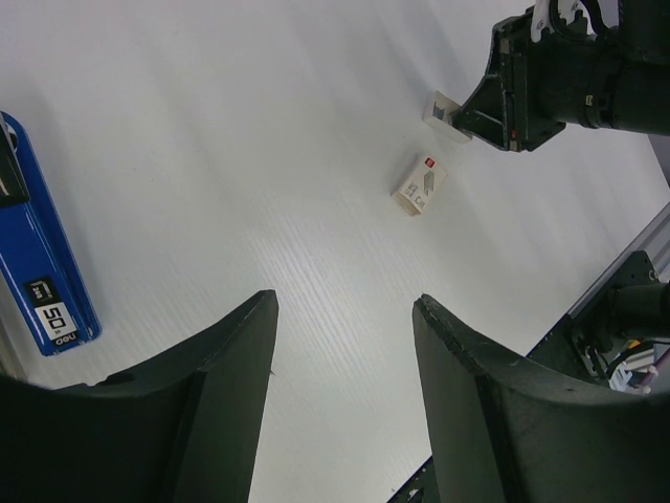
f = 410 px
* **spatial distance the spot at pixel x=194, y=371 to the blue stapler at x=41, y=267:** 19.0 cm.
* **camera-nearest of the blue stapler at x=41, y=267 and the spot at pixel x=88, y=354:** The blue stapler at x=41, y=267.
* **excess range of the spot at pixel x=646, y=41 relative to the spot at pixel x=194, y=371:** 14.0 cm.
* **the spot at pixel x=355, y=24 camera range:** 37.9 cm.
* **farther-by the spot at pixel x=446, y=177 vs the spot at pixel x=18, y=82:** 15.3 cm.
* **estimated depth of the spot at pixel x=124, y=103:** 28.1 cm.
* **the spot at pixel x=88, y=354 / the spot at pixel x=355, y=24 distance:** 34.9 cm.
